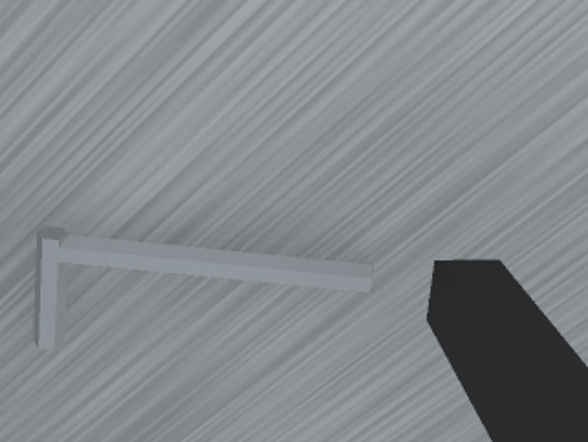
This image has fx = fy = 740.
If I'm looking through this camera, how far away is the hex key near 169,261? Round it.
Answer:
The hex key near 169,261 lies at roughly 12 cm from the camera.
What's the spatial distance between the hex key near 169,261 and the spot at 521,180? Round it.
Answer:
The distance separating the hex key near 169,261 and the spot at 521,180 is roughly 6 cm.
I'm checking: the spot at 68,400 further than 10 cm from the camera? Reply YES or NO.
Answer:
YES
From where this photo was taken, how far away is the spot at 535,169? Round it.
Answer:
The distance from the camera to the spot at 535,169 is 13 cm.
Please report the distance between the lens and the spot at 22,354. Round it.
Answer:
The image puts the spot at 22,354 at a depth of 13 cm.
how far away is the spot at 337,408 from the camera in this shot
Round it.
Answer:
The spot at 337,408 sits 15 cm from the camera.
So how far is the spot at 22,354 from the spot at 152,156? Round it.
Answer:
Measured point to point, the spot at 22,354 and the spot at 152,156 are 5 cm apart.
